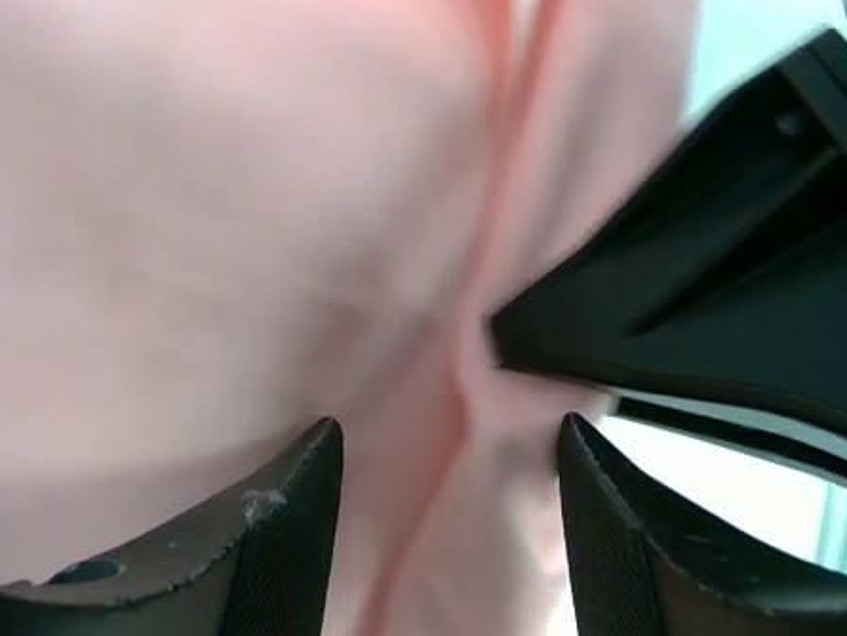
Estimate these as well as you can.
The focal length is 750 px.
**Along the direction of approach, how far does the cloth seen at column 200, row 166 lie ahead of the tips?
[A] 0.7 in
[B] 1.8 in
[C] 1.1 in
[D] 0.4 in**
C

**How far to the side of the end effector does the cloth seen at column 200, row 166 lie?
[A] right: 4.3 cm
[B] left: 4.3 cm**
B

